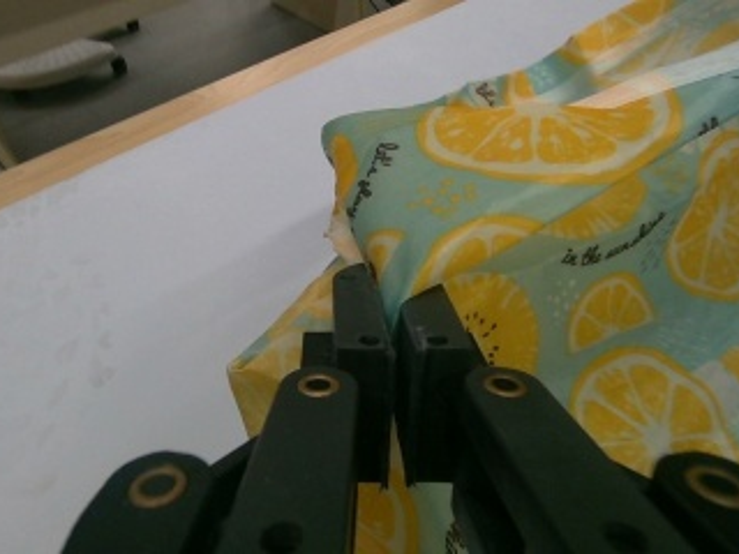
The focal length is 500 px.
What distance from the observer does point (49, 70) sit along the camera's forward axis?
56.81 inches

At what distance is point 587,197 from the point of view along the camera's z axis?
0.115 m

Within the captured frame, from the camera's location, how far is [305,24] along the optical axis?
69.50 inches

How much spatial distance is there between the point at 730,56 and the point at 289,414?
0.165 metres

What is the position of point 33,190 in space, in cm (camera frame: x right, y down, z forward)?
(-25.6, -6.6, 36.1)

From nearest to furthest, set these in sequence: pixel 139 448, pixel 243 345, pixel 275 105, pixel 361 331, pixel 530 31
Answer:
pixel 361 331, pixel 139 448, pixel 243 345, pixel 275 105, pixel 530 31

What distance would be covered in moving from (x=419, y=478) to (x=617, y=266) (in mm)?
79

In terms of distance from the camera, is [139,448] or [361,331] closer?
[361,331]

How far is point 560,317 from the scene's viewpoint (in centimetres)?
12.3

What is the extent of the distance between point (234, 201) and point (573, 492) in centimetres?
30.4

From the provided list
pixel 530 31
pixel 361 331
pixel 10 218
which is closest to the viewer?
pixel 361 331

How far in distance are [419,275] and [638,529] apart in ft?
0.188

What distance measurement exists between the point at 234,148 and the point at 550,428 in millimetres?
345

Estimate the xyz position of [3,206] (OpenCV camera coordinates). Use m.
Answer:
(-0.271, -0.052, 0.348)

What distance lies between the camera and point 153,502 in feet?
0.169

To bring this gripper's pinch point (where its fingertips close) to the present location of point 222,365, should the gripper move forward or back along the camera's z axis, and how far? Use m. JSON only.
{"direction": "forward", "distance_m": 0.135}

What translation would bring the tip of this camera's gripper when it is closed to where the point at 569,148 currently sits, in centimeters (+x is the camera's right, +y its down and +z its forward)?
(4.7, -3.8, 0.9)

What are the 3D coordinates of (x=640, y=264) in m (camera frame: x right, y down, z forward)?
(0.070, -0.003, 0.135)

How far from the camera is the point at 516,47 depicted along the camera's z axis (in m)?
0.445

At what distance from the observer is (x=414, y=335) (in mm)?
81

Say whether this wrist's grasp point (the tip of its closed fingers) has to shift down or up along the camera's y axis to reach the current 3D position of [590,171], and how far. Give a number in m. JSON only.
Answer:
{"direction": "up", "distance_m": 0.032}

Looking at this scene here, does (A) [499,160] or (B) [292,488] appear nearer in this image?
(B) [292,488]

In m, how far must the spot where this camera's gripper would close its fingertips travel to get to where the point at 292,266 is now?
0.183

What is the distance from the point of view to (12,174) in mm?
382

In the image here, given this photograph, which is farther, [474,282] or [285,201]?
[285,201]

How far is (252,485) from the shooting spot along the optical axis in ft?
0.172

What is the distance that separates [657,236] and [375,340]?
95 mm
